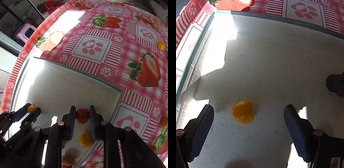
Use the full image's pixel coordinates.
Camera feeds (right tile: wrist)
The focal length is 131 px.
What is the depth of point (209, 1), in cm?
17.6
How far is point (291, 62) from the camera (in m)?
0.150
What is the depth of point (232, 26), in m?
0.160
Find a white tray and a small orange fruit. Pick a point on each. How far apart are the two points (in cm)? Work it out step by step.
White tray: at (289, 59), depth ≈ 15.1 cm
Small orange fruit: at (242, 112), depth ≈ 11.6 cm
Difference in the image plane ≈ 7.5 cm
Depth difference = 15.1 - 11.6 = 3.5 cm
Total distance = sqrt(difference in the image plane^2 + depth difference^2) = sqrt(7.5^2 + 3.5^2) = 8.3 cm
